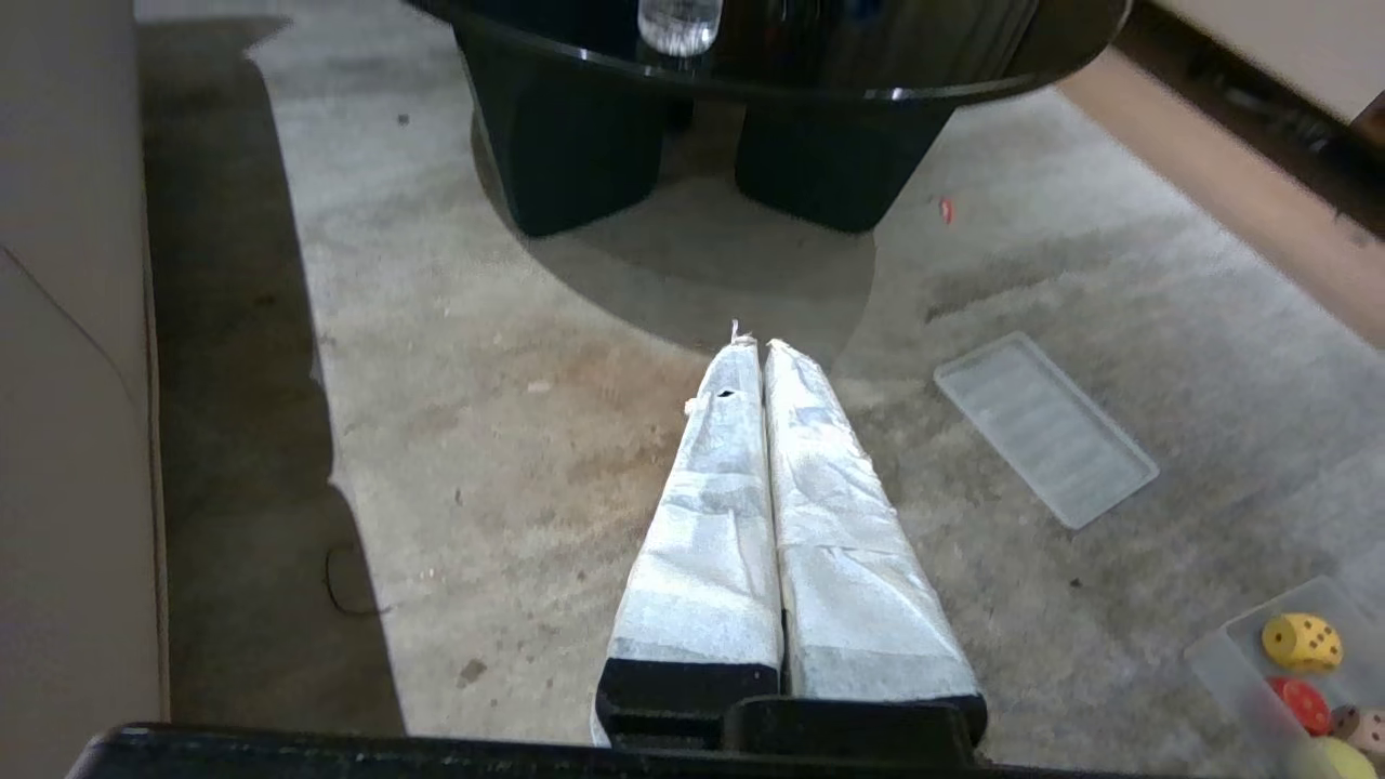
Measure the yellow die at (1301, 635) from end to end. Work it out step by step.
True size ≈ 6.2 cm
Edges: (1301, 612), (1301, 671)
Apparent size = 671 − 612 = 59 px
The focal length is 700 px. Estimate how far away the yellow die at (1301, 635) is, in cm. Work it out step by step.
Distance = focal length × true size ÷ apparent size = 700 × 6.2 ÷ 59 = 73.6 cm
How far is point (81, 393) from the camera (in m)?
0.493
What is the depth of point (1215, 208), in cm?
134.5
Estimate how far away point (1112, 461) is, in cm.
93.5
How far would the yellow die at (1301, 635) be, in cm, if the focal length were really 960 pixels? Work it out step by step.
Distance = focal length × true size ÷ apparent size = 960 × 6.2 ÷ 59 = 100.9 cm
